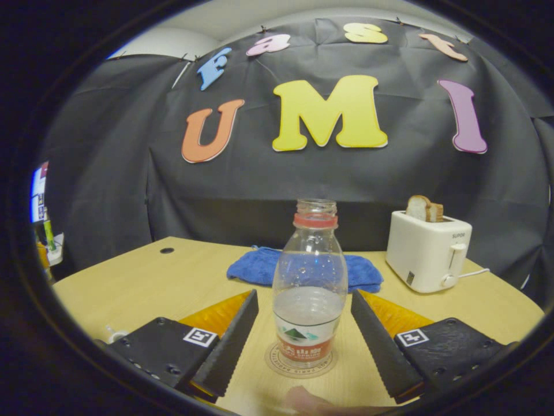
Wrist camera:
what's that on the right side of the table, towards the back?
that's a white toaster with slices of bread sticking out of the top.
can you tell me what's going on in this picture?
a gripper with two black and orange jaws is around a clear plastic bottle on a table, with a blue cloth and a toaster behind it and colourful letters on a black backdrop.
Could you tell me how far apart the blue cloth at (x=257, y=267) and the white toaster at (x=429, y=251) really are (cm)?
36.1 cm
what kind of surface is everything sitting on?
it's a light wood-coloured table.
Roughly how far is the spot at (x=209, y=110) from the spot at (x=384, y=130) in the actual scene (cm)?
73.6 cm
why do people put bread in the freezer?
freezing keeps it from going stale or mouldy for much longer.
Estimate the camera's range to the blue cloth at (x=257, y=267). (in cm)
39.9 cm
